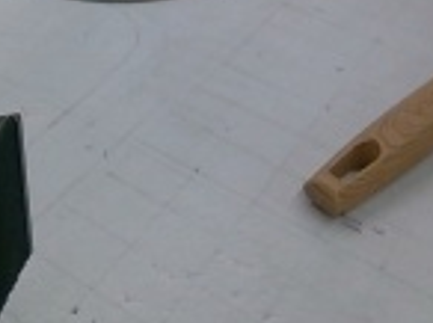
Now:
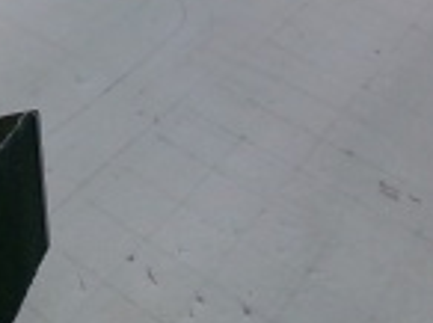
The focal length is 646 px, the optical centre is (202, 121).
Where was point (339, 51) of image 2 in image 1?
[300, 71]
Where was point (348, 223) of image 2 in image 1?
[308, 261]
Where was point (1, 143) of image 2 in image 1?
on the gripper
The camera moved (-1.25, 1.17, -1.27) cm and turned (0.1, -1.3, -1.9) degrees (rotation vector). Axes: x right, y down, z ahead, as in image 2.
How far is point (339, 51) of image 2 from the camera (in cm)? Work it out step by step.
In image 1: (300, 71)
Lens distortion: small
Corrected for the turn = (300, 71) rotated by (-0.1, 1.3, 1.9) degrees = (317, 75)
Parallax in y = 75 - 51 = 24 px
Pixels from centre = 75 - 121 = -46 px
Depth = (focal length · move down - pixels from centre · move ahead) / parallax = (646 · 1.17 - (-46) · (-1.27)) / 24 = (755.82 - 58.42) / 24 = 697.4 / 24 = 29.1 cm
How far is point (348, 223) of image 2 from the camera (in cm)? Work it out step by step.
In image 1: (308, 261)
Lens distortion: small
Corrected for the turn = (308, 261) rotated by (-0.1, 1.3, 1.9) degrees = (318, 266)
Parallax in y = 266 - 223 = 43 px
Pixels from centre = 266 - 121 = 145 px
Depth = (focal length · move down - pixels from centre · move ahead) / parallax = (646 · 1.17 - 145 · (-1.27)) / 43 = (755.82 - (-184.15)) / 43 = 939.97 / 43 = 21.9 cm
